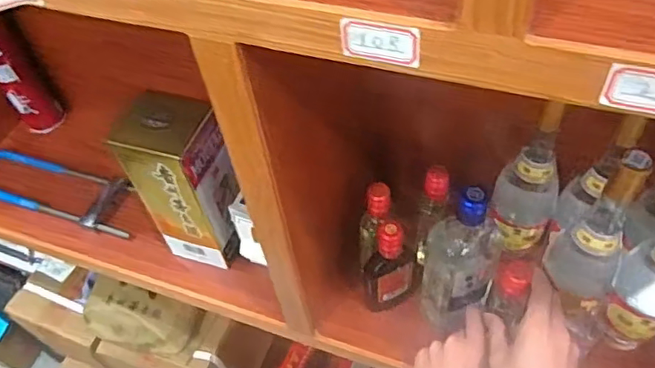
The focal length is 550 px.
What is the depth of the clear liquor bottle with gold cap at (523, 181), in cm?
65.3
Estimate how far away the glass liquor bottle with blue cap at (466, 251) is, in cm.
59.7
